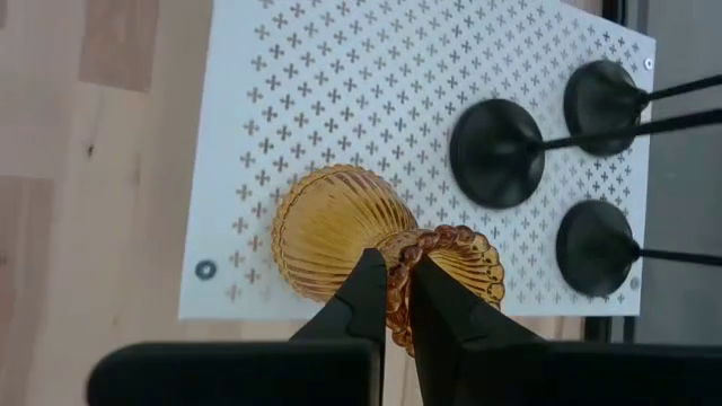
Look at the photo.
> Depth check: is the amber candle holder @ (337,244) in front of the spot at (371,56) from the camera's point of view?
Yep.
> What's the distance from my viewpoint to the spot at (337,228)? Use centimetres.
14.7 centimetres.
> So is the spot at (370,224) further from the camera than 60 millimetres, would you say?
Yep.
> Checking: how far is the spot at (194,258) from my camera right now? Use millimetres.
166 millimetres.
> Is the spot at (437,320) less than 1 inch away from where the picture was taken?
Nope.
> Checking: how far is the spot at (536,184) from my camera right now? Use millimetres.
228 millimetres.
